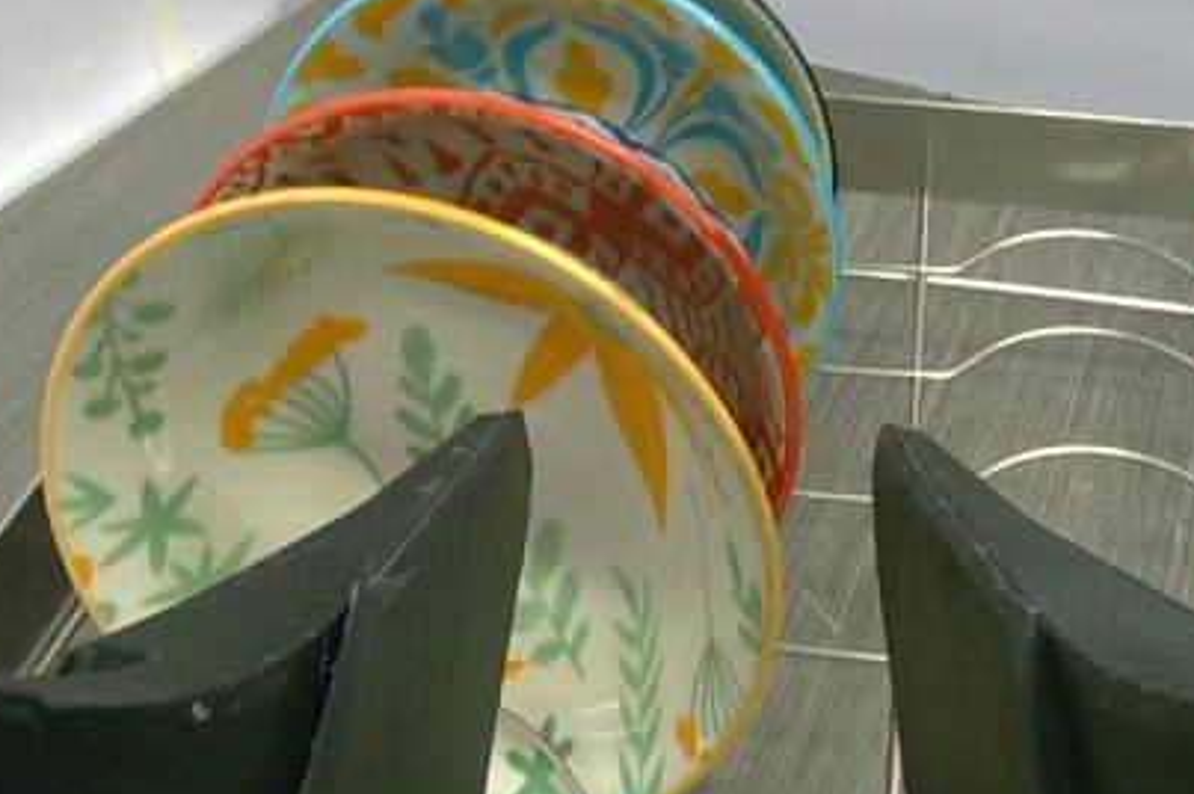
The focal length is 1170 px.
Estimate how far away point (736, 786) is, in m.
0.245
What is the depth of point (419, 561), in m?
0.095
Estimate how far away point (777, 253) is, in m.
0.235
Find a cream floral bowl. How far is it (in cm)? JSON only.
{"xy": [282, 348], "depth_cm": 20.8}
